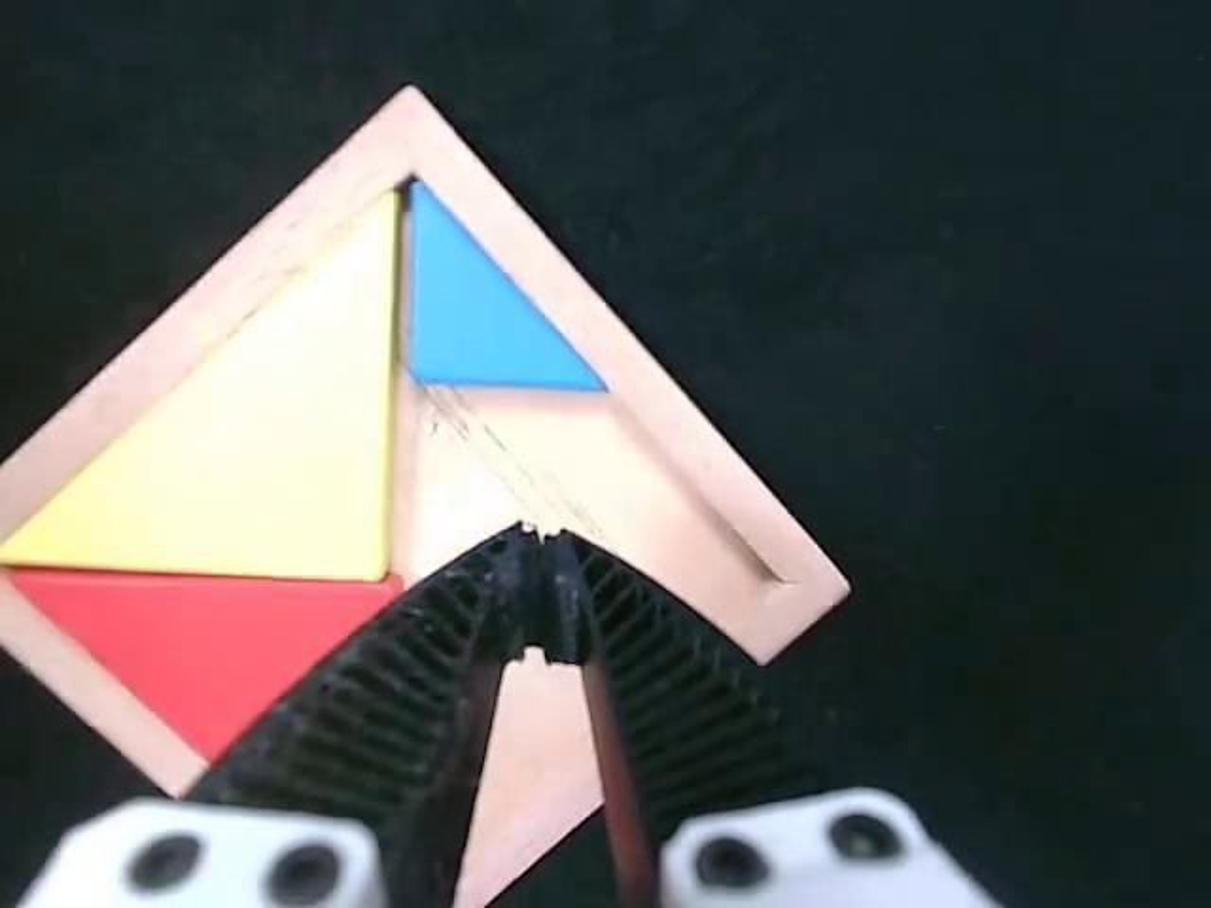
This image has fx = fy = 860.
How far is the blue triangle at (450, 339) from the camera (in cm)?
15.6
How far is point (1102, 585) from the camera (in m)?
0.176
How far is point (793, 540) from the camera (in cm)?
16.3
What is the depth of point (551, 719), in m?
0.169
